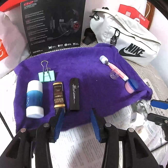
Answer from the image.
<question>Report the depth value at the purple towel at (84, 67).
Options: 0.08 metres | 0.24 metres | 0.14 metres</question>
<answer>0.24 metres</answer>
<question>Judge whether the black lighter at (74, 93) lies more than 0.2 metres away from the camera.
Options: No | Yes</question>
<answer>No</answer>
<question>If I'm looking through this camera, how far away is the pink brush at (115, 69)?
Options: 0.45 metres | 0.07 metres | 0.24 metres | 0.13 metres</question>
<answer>0.24 metres</answer>
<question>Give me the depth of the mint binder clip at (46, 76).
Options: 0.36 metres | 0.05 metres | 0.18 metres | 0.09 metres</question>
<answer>0.18 metres</answer>
